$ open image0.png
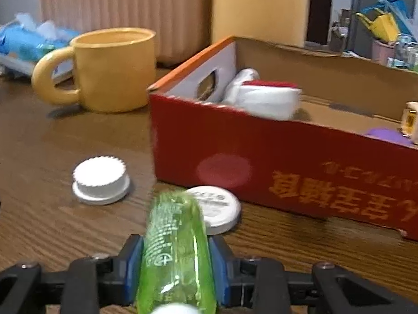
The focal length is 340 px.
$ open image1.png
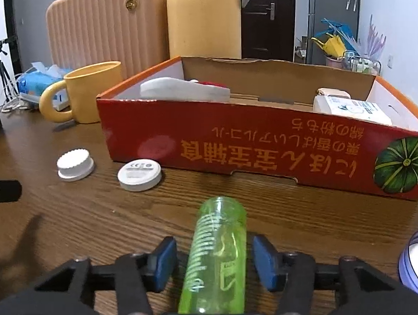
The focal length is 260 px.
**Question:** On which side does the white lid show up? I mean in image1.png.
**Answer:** left

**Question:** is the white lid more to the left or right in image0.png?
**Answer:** left

